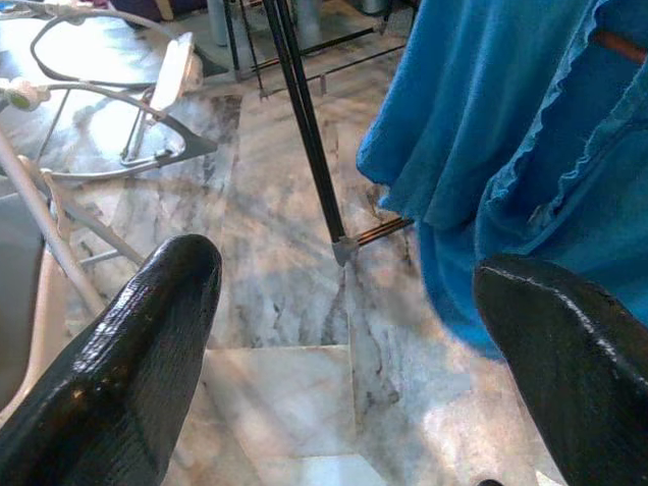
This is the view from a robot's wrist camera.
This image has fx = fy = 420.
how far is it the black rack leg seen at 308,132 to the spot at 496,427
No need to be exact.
about 637mm
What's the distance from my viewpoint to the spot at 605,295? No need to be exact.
about 72mm
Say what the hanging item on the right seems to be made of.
Soft, towel-like fabric
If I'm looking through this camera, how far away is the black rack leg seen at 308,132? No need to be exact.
about 759mm
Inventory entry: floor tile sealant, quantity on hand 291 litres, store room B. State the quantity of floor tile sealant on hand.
There are 291 litres of floor tile sealant on hand.
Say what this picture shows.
A gripper's two dark fingers are held above a marbled floor, with hanging cloth and metal frames nearby.
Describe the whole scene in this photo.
Two dark, glossy gripper fingers reach in from the lower corners over a marbled stone-look floor. Blue fabric hangs on the right near a thin black metal frame. On the left are pale tubular frames that look like parts of folding furniture or a drying rack.
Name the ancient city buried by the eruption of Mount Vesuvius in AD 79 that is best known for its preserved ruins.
Pompeii
